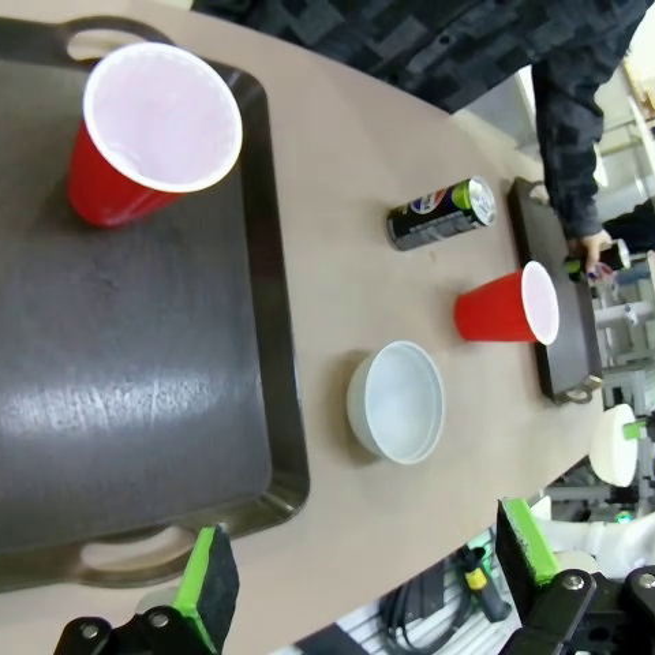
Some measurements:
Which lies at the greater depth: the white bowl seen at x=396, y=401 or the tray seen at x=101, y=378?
The white bowl.
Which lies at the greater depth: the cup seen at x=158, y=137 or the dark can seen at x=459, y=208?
The dark can.
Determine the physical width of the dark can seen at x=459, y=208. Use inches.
1.9 inches.
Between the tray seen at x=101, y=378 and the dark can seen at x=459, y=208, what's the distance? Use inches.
13.9 inches.
